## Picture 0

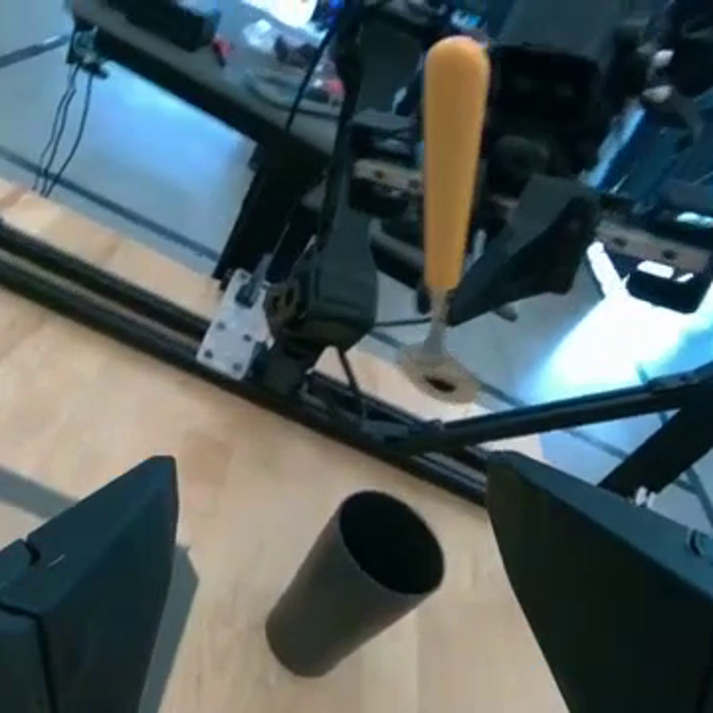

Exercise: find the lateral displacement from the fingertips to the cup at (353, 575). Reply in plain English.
Something like 3.7 cm to the right.
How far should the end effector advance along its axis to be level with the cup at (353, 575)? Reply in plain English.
21.3 cm more.
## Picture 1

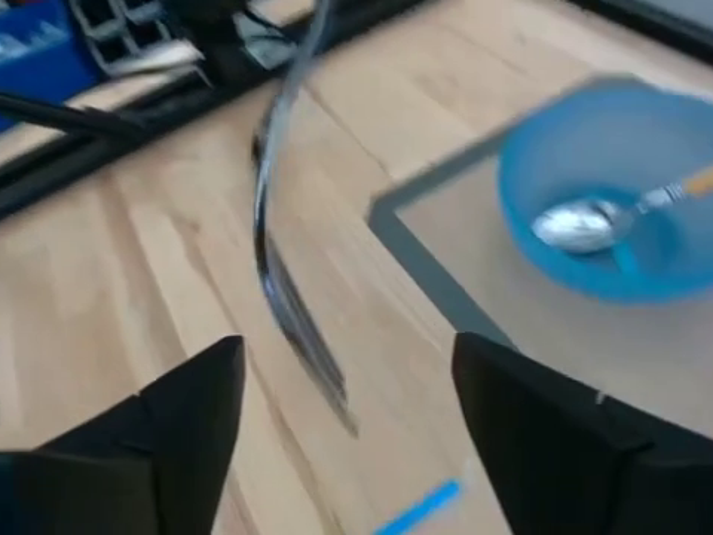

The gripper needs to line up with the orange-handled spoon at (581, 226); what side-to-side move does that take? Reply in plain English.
Roughly 19.6 cm to the right.
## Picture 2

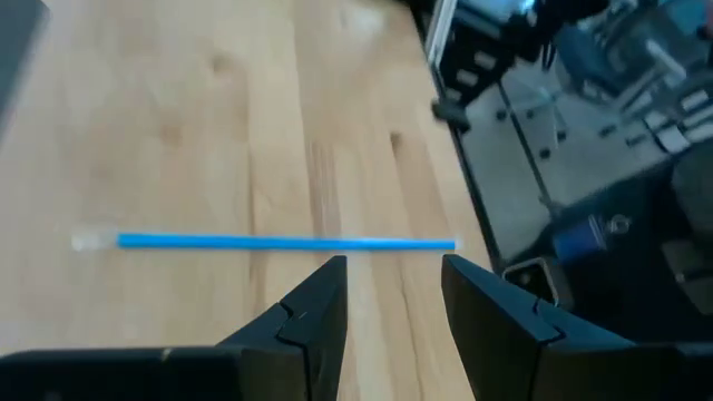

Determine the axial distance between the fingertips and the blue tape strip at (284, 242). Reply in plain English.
It's 13.2 cm.
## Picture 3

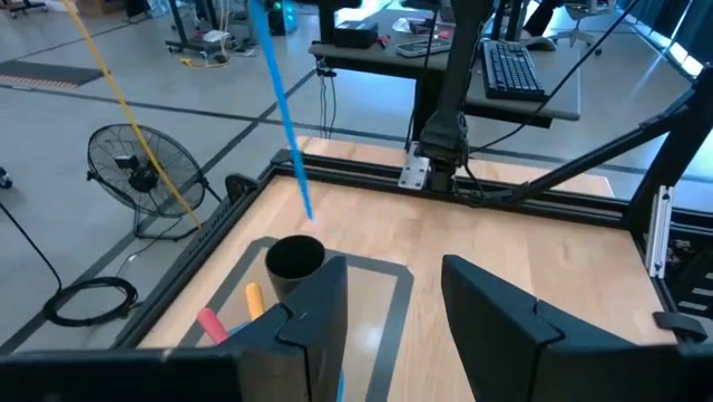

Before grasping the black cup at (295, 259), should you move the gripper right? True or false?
False.
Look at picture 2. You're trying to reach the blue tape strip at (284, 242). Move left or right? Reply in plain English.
The answer is left.
